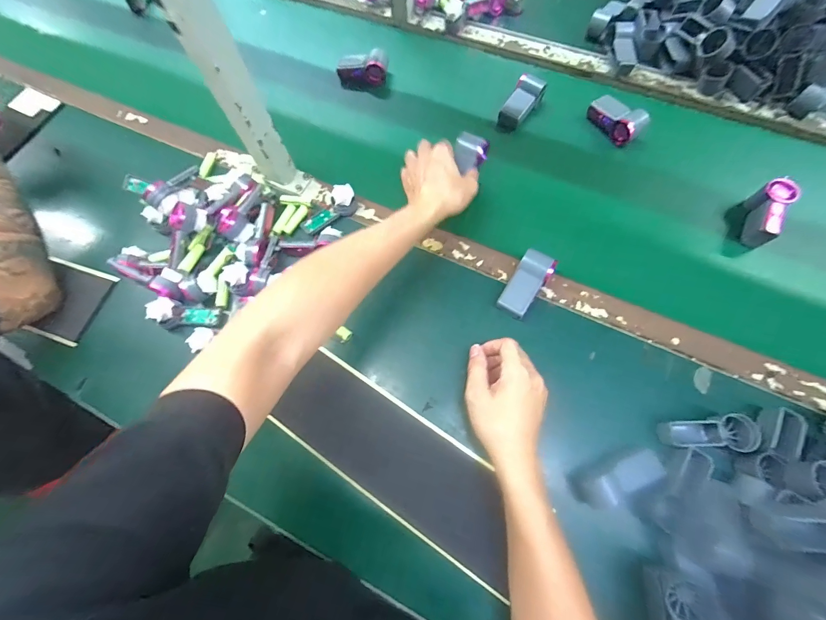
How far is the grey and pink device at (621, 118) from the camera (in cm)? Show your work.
Edges: (596, 99), (637, 137)
Physical span ≈ 9.2 cm
Span in the image = √((637 − 596)² + (137 − 99)²) = 56 px
Focal length ≈ 350 px
Depth = focal length × physical span / span in the image = 350 × 9.2 / 56 = 57.5 cm
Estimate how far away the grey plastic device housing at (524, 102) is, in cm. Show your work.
Edges: (537, 77), (504, 131)
Physical span ≈ 10.9 cm
Span in the image = √((537 − 504)² + (131 − 77)²) = 63 px
Depth = focal length × physical span / span in the image = 350 × 10.9 / 63 = 60.6 cm
